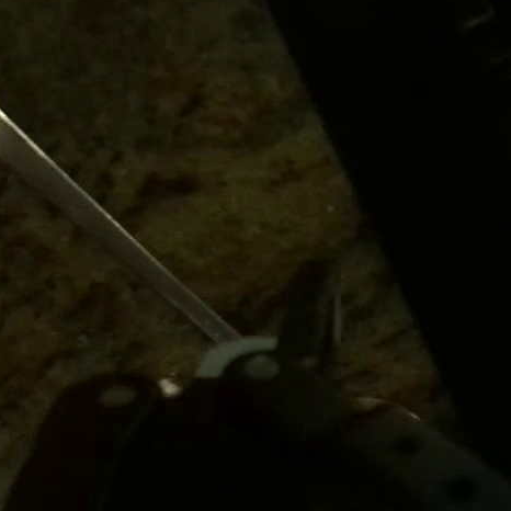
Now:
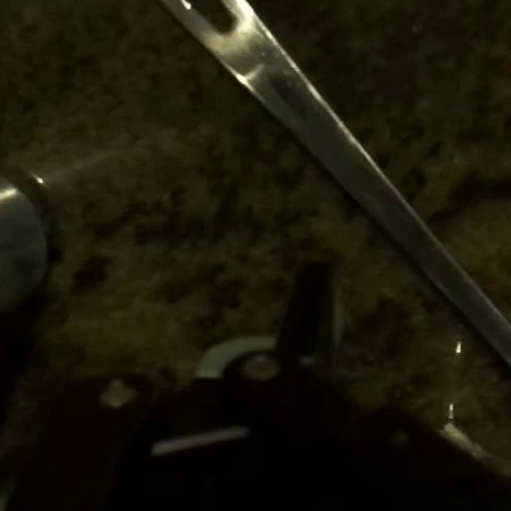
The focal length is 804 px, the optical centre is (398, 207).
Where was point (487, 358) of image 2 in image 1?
[187, 324]
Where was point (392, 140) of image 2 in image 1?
[78, 151]
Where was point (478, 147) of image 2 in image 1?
[153, 153]
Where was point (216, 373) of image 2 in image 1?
on the gripper
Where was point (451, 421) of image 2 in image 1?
[166, 376]
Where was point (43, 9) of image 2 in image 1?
out of view
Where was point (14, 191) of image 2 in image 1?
out of view
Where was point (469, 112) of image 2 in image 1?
[141, 124]
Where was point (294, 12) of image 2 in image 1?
out of view
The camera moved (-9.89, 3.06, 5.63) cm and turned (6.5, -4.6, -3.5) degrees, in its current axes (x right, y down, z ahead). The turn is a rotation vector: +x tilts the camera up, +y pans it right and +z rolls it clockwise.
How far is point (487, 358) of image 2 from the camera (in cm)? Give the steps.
Match in image 1: (187, 324)
Lens distortion: small
Corrected for the turn = (187, 324) rotated by (-6.5, 4.6, 3.5) degrees = (241, 405)
Disparity in x = 241 − 487 = -246 px
Pixels from centre = 241 − 398 = -157 px
Depth = (focal length × move right − pixels from centre × move ahead) / disparity = (804 × (-9.89) − (-157) × 5.63) / (-246) = (-7951.56 − (-883.91)) / (-246) = -7067.65 / (-246) = 28.7 cm
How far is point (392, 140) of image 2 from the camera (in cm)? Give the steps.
Match in image 1: (78, 151)
Lens distortion: small
Corrected for the turn = (78, 151) rotated by (-6.5, 4.6, 3.5) degrees = (152, 226)
Disparity in x = 152 − 392 = -240 px
Pixels from centre = 152 − 398 = -246 px
Depth = (focal length × move right − pixels from centre × move ahead) / disparity = (804 × (-9.89) − (-246) × 5.63) / (-240) = (-7951.56 − (-1384.98)) / (-240) = -6566.58 / (-240) = 27.4 cm
